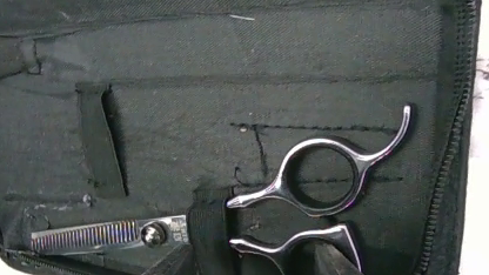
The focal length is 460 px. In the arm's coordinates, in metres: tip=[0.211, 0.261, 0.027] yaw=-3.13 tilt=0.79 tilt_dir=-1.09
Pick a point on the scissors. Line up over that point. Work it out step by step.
Scissors: at (167, 230)
Going straight down, the gripper lands at: (266, 248)
Offset right in the image ≈ -0.041 m
Offset up in the image ≈ 0.002 m
Image right, in the arm's axes = (cos(yaw), sin(yaw)) = (cos(-3.13), sin(-3.13)) = (-1.000, -0.012)
Image up, in the arm's axes = (-sin(yaw), cos(yaw)) = (0.012, -1.000)
Move = offset right × image right + offset up × image up = -0.041 × (-1.000, -0.012) + 0.002 × (0.012, -1.000) = (0.041, -0.002) m
Goal = tip + move = (0.211, 0.261) + (0.041, -0.002) = (0.252, 0.259) m
Length of the move = √(0.041² + (-0.002)²) = 0.041 m
Lined up already (within 0.02 m)? 0.041 ≥ 0.02, so no
